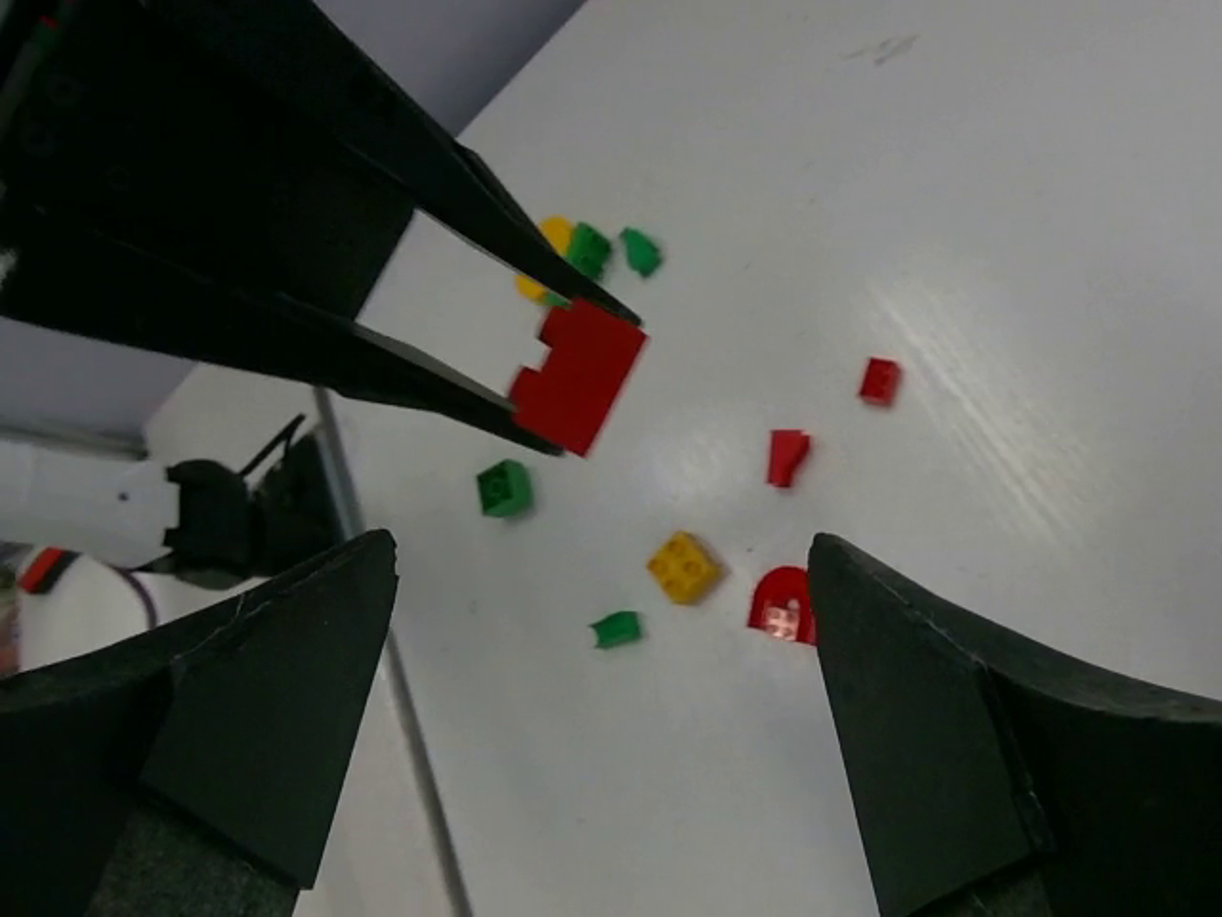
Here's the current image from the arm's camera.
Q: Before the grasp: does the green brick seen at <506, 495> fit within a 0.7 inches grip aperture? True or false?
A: False
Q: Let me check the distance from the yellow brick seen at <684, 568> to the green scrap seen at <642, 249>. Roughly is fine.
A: 9 inches
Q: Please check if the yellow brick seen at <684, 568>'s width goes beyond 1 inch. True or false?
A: True
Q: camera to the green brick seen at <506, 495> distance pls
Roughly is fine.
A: 21 inches
